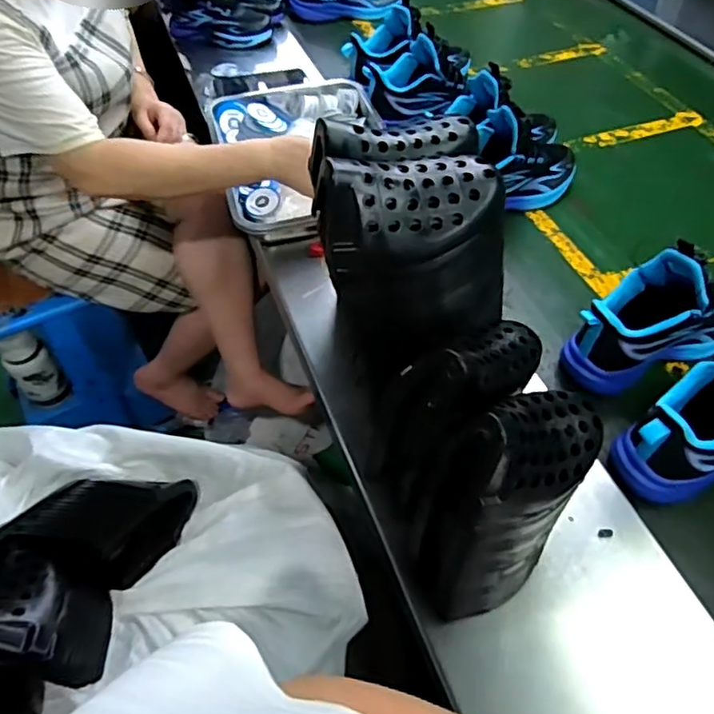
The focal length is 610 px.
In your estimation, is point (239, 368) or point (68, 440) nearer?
point (68, 440)

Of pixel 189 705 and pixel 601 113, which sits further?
pixel 601 113

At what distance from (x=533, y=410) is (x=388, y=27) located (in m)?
0.93

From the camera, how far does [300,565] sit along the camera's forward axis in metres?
0.57

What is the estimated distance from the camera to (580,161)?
3.315 ft

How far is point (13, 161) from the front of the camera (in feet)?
2.87

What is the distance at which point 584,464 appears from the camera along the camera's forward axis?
437 mm

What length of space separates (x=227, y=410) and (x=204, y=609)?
826 millimetres

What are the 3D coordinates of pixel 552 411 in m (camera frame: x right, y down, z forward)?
(0.143, 0.039, 0.438)

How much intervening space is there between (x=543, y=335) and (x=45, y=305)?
81.5cm

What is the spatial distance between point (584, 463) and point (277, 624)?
0.29 meters

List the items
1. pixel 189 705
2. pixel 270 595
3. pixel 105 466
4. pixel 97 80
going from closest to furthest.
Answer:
1. pixel 189 705
2. pixel 270 595
3. pixel 105 466
4. pixel 97 80

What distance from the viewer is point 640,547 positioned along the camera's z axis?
0.57m

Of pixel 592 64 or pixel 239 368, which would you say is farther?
pixel 592 64

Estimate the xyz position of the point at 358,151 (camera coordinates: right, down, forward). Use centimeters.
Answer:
(0.2, -17.6, 51.0)

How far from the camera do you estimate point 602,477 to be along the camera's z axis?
0.61 meters

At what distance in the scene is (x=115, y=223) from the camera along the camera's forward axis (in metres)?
0.98

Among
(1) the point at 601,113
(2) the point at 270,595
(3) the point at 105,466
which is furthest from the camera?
(1) the point at 601,113

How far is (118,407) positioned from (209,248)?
469 millimetres

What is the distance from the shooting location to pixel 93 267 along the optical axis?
38.78 inches

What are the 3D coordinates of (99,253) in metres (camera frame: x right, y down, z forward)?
(-0.407, -0.167, 0.980)

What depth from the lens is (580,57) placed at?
125.5 centimetres

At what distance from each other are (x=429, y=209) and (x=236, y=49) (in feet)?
3.17
